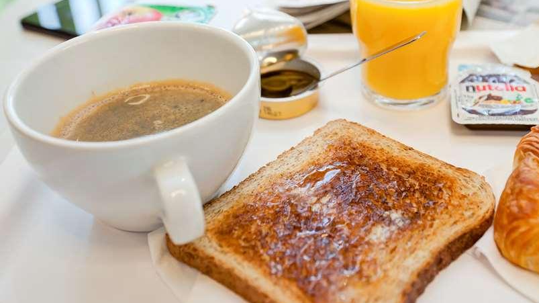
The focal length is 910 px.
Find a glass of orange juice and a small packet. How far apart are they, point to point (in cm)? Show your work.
Glass of orange juice: at (406, 12), depth ≈ 51.9 cm
Small packet: at (154, 14), depth ≈ 61.8 cm
Offset in the image plane ≈ 16.4 cm
Depth offset = 61.8 − 51.9 = 9.9 cm
Total distance = √(offset in the image plane² + depth offset²) = √(16.4² + 9.9²) = 19.2 cm
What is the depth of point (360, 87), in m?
0.559
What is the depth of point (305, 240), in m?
0.433
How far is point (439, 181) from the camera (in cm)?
46.7
